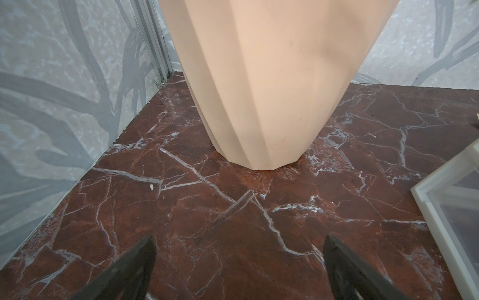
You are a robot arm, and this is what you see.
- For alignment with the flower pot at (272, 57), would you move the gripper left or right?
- right
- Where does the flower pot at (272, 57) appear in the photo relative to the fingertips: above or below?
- above
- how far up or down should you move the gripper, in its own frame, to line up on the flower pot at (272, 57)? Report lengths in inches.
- up 3.5 in
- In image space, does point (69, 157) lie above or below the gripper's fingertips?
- above
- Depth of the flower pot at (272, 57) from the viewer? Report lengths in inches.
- 4.0 in
